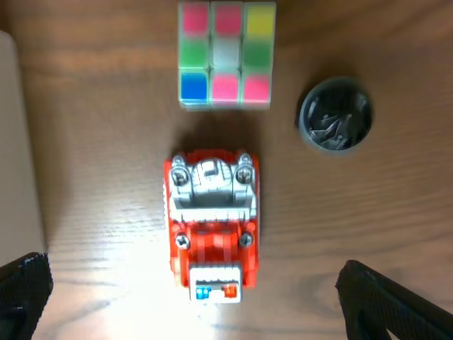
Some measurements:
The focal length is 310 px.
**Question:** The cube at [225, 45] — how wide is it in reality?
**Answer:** 16 mm.

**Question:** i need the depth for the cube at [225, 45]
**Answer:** 175 mm.

